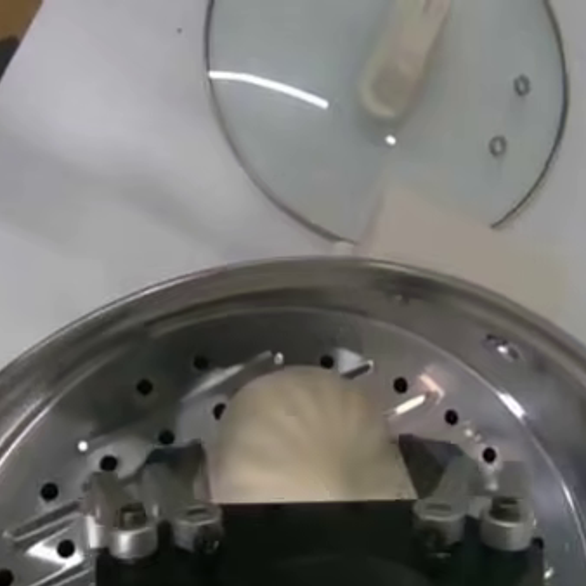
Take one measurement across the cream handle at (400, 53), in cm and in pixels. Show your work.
Physical span ≈ 3.8 cm
Edge pixels: (376, 43), (426, 64)
Apparent span = √((426 − 376)² + (64 − 43)²) = 54 px
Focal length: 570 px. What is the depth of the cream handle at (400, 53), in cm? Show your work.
Depth = focal length × physical span ÷ apparent span = 570 × 3.8 ÷ 54 = 40.1 cm
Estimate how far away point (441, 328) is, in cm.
24.9
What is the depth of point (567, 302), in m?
0.43
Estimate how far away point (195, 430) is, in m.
0.25
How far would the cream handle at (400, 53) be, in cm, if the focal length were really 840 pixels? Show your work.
Depth = focal length × physical span ÷ apparent span = 840 × 3.8 ÷ 54 = 59.1 cm
